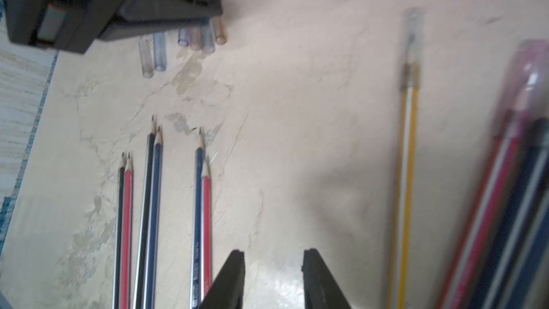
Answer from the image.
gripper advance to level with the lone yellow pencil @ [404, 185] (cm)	3.5
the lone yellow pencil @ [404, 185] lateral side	right
